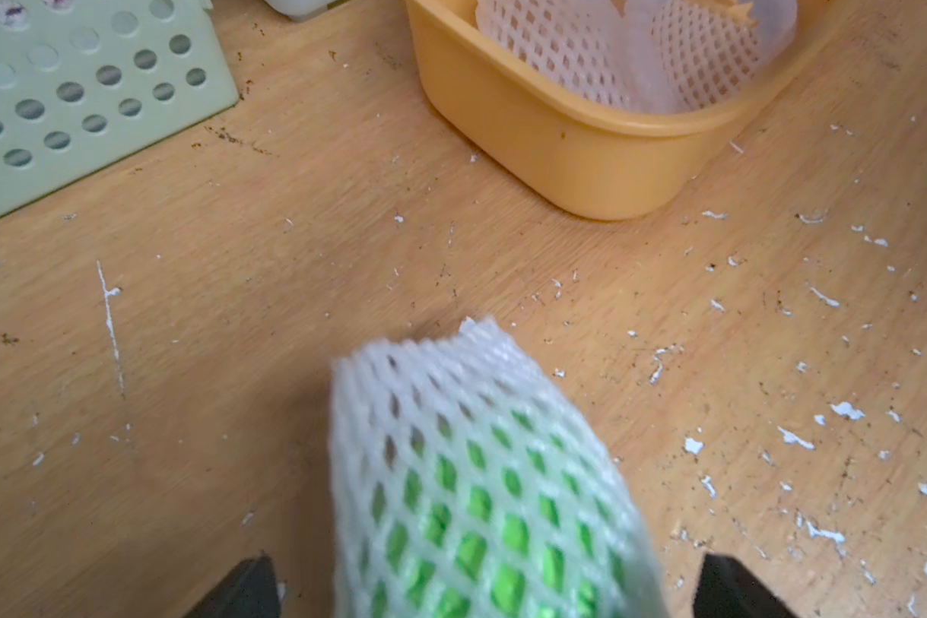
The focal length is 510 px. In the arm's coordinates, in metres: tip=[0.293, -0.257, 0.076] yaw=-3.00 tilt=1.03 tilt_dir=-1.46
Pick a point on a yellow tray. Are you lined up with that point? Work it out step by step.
Yellow tray: pixel (607, 161)
Going straight down, the gripper lands at: (477, 585)
Error right in the picture ≈ 0.049 m
Error up in the picture ≈ 0.128 m
Picture right, in the arm's axes = (cos(yaw), sin(yaw)) = (cos(-3.00), sin(-3.00)) = (-0.990, -0.141)
Picture up, in the arm's axes = (-sin(yaw), cos(yaw)) = (0.141, -0.990)
Move = error right × picture right + error up × picture up = 0.049 × (-0.990, -0.141) + 0.128 × (0.141, -0.990) = (-0.030, -0.134) m
Goal = tip + move = (0.293, -0.257) + (-0.030, -0.134) = (0.263, -0.391) m
Length of the move = √((-0.030)² + (-0.134)²) = 0.137 m
Lined up (within 0.02 m)? 0.137 ≥ 0.02, so no
